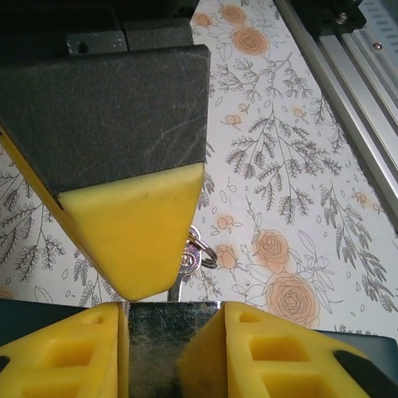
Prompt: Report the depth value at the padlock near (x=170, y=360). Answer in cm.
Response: 8.2 centimetres

